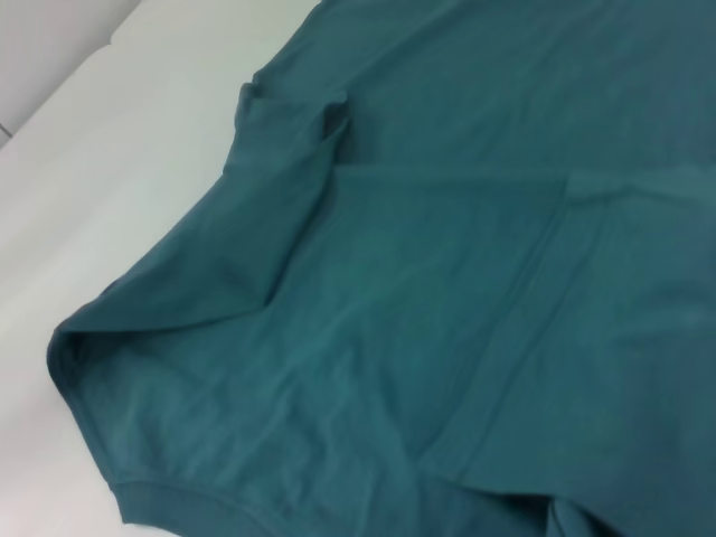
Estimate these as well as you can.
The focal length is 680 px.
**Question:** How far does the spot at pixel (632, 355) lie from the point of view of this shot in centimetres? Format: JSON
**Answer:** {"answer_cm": 30.1}

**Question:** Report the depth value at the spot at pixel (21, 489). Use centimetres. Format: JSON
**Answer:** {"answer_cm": 43.4}

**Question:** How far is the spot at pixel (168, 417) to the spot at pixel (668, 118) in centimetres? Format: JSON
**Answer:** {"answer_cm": 33.7}

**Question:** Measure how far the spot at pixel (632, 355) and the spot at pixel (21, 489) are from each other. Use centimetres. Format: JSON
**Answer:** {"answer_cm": 37.5}

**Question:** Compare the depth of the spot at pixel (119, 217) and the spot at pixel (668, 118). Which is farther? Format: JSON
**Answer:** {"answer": "spot at pixel (119, 217)"}

